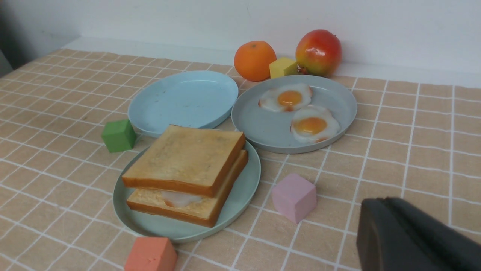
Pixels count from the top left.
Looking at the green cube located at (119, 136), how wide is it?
Best guess: 0.047 meters.
